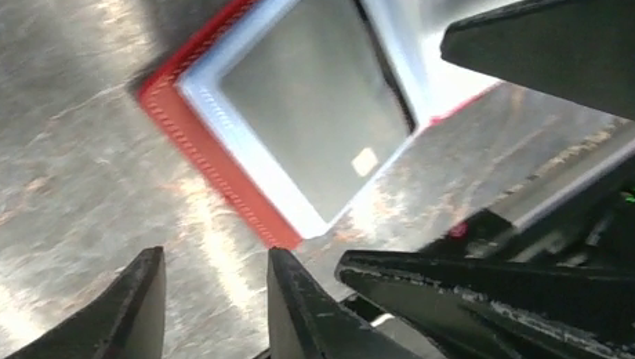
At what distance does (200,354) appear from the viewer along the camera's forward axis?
0.254 m

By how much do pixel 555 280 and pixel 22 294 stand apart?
154 millimetres

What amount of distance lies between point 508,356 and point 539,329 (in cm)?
2.4

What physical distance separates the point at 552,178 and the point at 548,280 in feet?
0.780

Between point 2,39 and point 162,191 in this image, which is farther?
point 162,191

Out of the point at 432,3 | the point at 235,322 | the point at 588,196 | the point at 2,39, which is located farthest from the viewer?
the point at 588,196

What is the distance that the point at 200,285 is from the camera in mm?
231

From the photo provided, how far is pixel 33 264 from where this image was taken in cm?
18.0

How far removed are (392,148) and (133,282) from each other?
144 mm

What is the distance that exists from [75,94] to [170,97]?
0.028 metres

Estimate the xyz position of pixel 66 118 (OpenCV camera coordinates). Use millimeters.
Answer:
(-71, -18, 162)

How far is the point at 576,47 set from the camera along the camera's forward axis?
191 mm

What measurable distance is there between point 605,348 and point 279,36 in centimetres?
11.2

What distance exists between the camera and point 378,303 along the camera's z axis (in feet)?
0.540

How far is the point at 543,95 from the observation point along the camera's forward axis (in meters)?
0.300

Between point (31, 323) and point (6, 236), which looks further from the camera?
point (31, 323)

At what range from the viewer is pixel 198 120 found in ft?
0.601

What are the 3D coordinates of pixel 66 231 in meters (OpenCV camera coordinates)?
(-0.080, 0.016, 0.181)

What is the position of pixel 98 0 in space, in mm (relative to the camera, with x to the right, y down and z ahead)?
(-58, -47, 151)

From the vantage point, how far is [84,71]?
0.518 feet

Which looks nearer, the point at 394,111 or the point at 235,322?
the point at 394,111

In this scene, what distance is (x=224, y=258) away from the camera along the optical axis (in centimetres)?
23.1

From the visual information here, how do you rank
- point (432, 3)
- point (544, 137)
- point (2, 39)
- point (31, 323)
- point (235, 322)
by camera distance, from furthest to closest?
1. point (544, 137)
2. point (235, 322)
3. point (432, 3)
4. point (31, 323)
5. point (2, 39)
